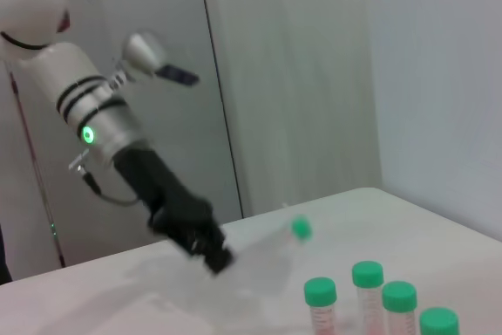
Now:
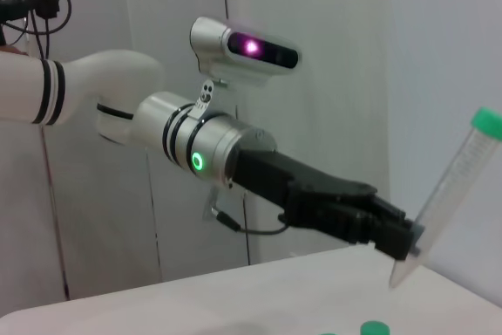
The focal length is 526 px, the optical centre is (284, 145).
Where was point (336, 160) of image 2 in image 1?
[321, 105]
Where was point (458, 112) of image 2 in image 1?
[442, 42]
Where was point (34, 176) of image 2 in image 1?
[14, 147]
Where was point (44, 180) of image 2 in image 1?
[25, 149]
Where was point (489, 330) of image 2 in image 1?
[483, 260]
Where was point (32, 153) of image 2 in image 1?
[9, 123]
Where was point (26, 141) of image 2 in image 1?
[2, 112]
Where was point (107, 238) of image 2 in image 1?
[97, 203]
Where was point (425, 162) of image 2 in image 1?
[410, 98]
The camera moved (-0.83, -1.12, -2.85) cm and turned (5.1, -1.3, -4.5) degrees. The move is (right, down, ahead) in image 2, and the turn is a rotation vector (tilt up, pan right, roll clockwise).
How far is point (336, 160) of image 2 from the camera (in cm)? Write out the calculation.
In image 1: (321, 105)
Lens distortion: small
With the camera's turn undone = (321, 105) rotated by (-5.1, 1.3, 4.5) degrees = (334, 155)
Shift in y = 155 - 160 = -5 px, too small to triangulate
Estimated depth ≈ 140.8 cm
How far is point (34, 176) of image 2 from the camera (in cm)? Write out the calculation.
In image 1: (14, 147)
Lens distortion: small
With the camera's turn undone = (14, 147) rotated by (-5.1, 1.3, 4.5) degrees = (27, 173)
Shift in x = 27 - 34 = -7 px, too small to triangulate
Estimated depth ≈ 198.8 cm
